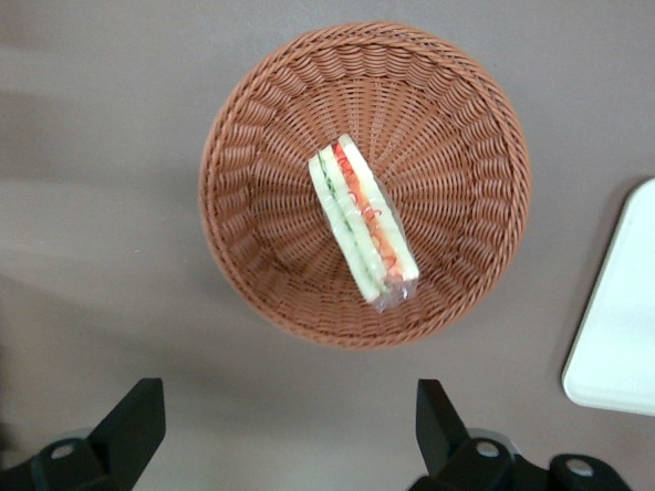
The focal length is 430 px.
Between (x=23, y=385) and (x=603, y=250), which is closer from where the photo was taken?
(x=603, y=250)

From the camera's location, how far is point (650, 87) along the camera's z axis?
0.399m

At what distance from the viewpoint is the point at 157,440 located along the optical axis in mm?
142

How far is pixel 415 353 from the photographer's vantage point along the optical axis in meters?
0.489

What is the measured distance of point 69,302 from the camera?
1.577ft

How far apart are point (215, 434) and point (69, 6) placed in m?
0.485

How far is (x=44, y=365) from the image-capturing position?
50.6 cm

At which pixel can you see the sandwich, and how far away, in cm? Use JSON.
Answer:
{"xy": [362, 221], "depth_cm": 35.1}

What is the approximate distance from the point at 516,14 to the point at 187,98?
0.312 metres

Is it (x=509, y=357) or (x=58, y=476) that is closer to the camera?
(x=58, y=476)

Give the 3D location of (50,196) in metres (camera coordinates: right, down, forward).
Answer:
(-0.289, -0.051, 0.444)

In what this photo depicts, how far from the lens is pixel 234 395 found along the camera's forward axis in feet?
1.682

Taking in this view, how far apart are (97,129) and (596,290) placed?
1.775ft

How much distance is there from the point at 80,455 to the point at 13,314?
0.488 m

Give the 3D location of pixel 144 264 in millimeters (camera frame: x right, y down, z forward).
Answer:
(-199, 21, 465)

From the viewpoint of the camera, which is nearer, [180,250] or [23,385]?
[180,250]

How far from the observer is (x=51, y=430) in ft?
1.753

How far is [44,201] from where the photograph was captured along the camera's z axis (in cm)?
44.6
